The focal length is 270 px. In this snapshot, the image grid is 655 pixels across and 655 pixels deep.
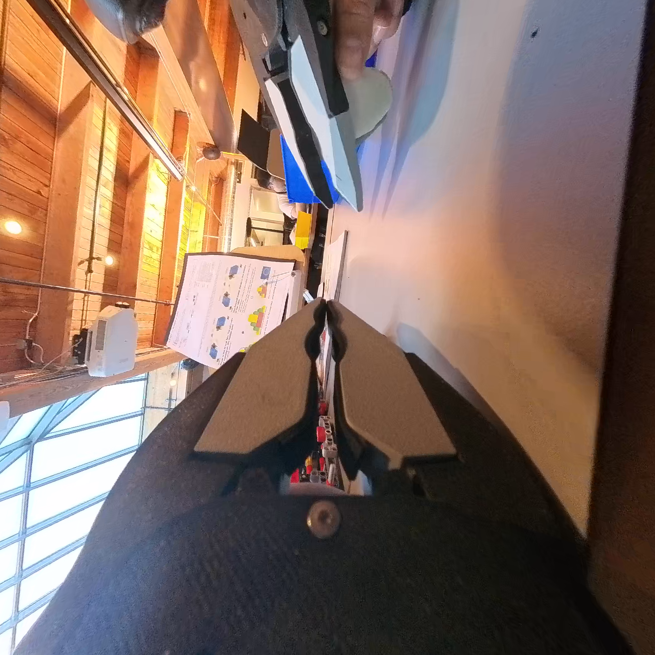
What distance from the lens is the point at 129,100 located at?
337.9 cm

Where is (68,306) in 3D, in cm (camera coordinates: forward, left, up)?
(298.5, 281.5, 23.2)

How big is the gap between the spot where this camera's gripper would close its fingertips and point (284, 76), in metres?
0.174

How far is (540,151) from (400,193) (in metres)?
0.116

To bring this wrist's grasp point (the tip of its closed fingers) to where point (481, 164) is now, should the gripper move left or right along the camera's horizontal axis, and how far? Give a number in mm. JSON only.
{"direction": "right", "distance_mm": 55}

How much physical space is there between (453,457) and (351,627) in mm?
38

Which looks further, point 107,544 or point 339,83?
point 339,83

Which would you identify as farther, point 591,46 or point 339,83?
point 339,83

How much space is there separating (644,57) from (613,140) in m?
0.014

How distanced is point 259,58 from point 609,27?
0.693 feet

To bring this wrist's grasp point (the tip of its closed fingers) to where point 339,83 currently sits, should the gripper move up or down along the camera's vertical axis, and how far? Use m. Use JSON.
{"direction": "up", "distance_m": 0.127}

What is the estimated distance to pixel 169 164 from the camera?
4521 millimetres

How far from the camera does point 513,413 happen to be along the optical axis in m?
0.071

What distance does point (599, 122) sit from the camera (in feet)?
0.190

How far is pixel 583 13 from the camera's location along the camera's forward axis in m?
0.064

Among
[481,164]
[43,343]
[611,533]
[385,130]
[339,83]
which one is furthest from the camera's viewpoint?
[43,343]

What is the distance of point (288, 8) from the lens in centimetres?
14.7

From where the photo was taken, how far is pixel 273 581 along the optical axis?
0.043 metres

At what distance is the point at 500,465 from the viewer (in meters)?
0.062

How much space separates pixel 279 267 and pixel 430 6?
1.651 feet

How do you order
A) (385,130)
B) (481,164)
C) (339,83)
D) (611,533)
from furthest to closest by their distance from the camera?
(385,130) → (339,83) → (481,164) → (611,533)

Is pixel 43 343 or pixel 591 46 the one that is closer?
pixel 591 46

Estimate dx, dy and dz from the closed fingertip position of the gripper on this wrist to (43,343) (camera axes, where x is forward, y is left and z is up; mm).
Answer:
(2765, 3014, -180)

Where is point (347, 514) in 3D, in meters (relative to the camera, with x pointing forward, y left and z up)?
(0.051, -0.004, -0.034)

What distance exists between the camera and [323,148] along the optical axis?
189mm

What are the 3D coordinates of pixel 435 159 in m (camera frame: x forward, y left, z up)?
(0.134, -0.053, 0.082)

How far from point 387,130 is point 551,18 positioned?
179 millimetres
